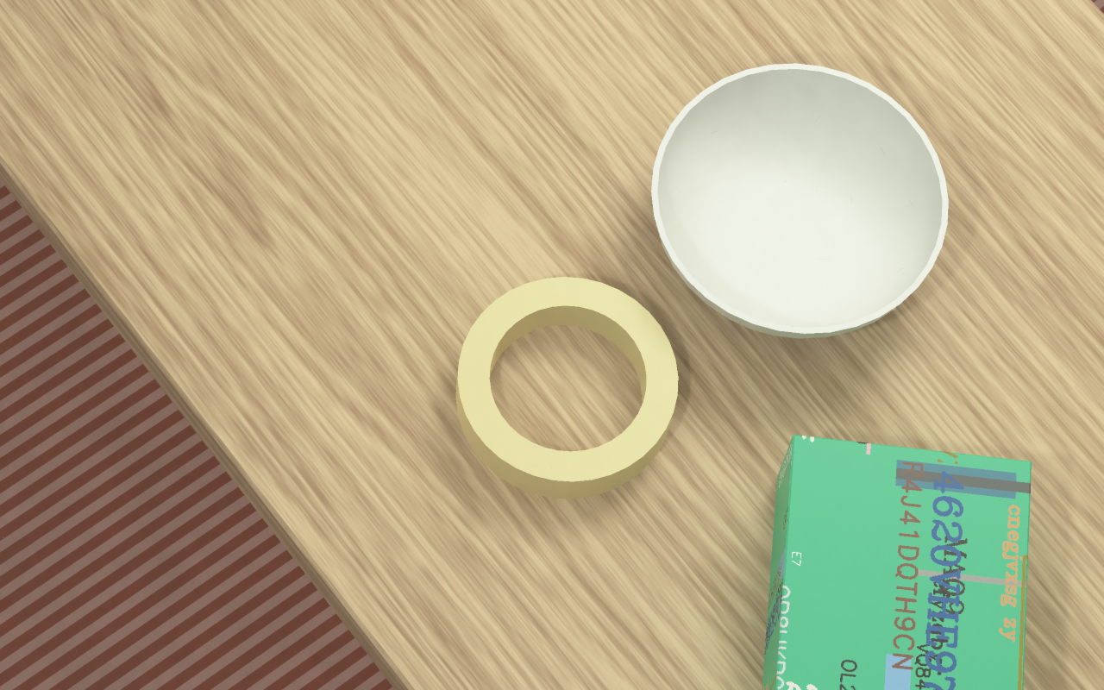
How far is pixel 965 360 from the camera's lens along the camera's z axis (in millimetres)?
1560

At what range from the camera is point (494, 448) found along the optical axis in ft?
4.920

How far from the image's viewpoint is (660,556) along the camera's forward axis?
150.9 cm

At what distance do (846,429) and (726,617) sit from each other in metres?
0.115

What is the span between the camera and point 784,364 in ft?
5.095

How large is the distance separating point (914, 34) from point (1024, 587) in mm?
327

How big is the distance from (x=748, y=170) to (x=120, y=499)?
0.704m

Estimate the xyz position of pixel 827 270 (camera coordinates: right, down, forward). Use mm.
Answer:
(138, -37, 1570)

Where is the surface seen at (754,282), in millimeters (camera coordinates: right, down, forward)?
(101, -31, 1564)

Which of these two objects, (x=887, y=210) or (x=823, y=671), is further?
(x=887, y=210)

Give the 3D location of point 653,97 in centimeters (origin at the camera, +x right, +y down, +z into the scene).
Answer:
(5.2, -12.6, 160.6)

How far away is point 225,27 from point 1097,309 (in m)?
0.464

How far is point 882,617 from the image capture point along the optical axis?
1.443 m

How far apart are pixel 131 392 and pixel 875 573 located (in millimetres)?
846

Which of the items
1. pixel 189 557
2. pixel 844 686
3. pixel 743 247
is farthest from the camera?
pixel 189 557

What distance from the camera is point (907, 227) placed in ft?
5.132

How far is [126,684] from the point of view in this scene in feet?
6.853

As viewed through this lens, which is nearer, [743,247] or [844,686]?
[844,686]

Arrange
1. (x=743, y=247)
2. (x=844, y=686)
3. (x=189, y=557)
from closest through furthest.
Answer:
(x=844, y=686) < (x=743, y=247) < (x=189, y=557)

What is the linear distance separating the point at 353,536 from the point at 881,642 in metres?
0.258

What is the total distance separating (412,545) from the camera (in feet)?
4.931

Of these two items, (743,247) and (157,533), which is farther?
(157,533)

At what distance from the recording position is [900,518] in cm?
146.2
